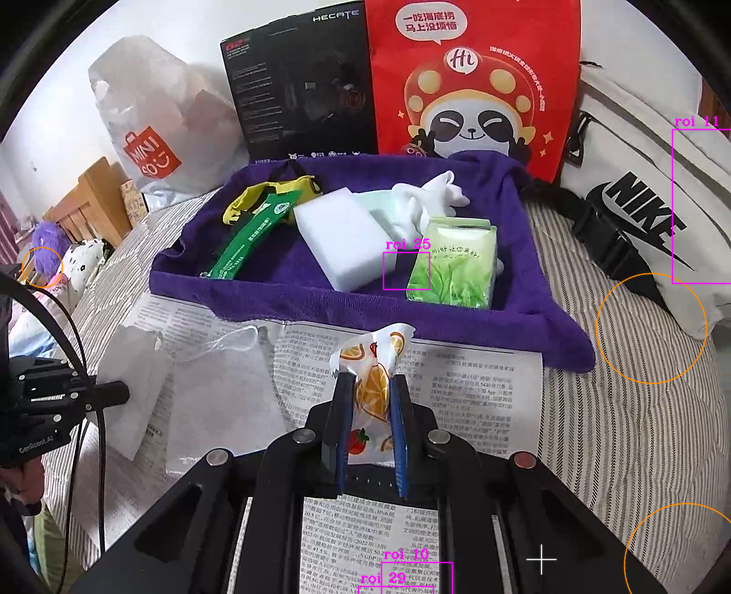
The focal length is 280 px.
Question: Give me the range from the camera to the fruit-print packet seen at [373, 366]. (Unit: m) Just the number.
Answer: 0.13

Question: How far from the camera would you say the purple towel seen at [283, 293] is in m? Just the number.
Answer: 0.17

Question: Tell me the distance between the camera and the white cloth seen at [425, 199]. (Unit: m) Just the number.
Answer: 0.21

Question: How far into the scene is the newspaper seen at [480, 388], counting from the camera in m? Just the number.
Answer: 0.16

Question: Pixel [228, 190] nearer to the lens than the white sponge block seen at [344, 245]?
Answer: no

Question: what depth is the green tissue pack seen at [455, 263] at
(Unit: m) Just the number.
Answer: 0.18

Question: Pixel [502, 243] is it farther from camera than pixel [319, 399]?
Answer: yes

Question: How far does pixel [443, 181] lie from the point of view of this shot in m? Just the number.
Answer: 0.23

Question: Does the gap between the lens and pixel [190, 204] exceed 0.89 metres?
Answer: no

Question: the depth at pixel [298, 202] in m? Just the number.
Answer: 0.25

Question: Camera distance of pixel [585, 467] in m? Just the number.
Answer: 0.12

